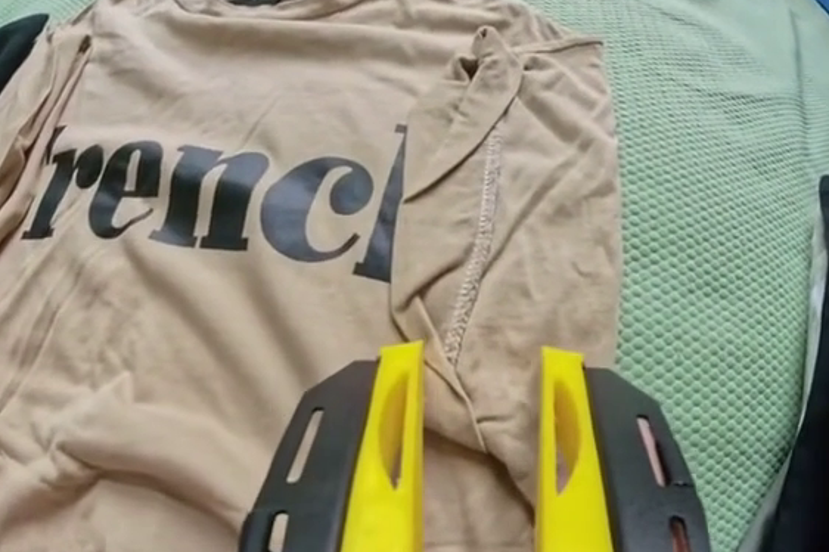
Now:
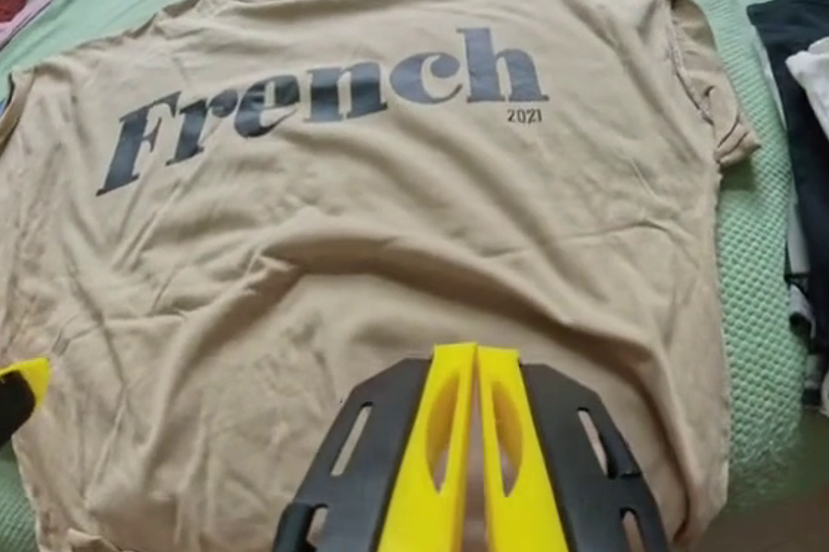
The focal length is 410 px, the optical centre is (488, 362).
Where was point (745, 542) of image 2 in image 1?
out of view
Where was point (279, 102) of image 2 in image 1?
[140, 188]
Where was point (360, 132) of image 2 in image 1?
[202, 279]
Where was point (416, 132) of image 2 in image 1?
[264, 306]
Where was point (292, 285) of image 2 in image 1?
[88, 489]
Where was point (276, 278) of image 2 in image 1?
[68, 480]
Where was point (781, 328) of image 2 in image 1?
out of view
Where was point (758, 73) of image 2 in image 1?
[802, 288]
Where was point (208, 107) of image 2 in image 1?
[75, 165]
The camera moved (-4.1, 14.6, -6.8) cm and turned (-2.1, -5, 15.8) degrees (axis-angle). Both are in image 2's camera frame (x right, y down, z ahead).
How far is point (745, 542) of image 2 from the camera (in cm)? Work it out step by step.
Match in image 1: out of view, so can't triangulate
Depth by eye ≈ 67.1 cm
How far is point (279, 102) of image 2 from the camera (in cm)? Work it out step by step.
Match in image 1: (140, 188)
Lens distortion: too large to triangulate
Depth by eye ≈ 24.7 cm
